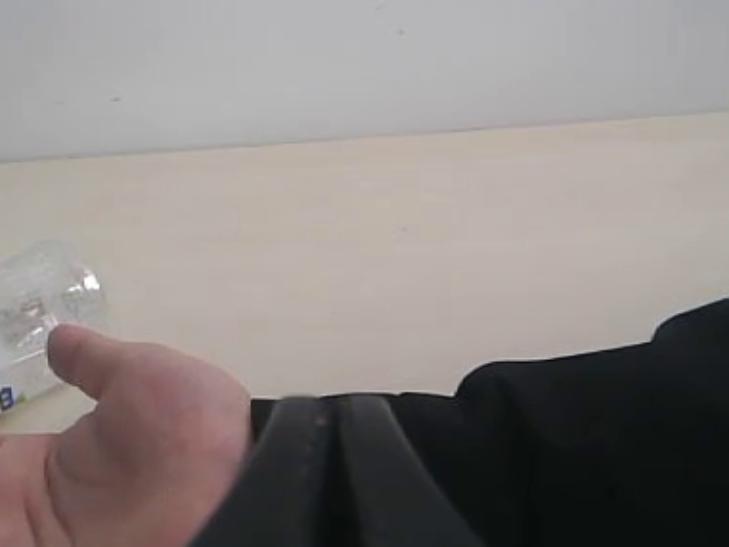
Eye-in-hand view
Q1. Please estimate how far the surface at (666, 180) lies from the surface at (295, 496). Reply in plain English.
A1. The vector from the surface at (666, 180) to the surface at (295, 496) has a length of 529 millimeters.

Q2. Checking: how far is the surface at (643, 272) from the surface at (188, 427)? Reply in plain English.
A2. distance from the surface at (643, 272) to the surface at (188, 427) is roughly 316 millimeters

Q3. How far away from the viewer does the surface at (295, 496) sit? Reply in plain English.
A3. From the look of it, the surface at (295, 496) is 92 millimeters from the camera.

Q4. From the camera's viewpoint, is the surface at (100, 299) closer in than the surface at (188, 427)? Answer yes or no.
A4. no

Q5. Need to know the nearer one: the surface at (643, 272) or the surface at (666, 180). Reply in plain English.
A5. Checking the surface at (643, 272) against the surface at (666, 180), the one with less depth is the surface at (643, 272).

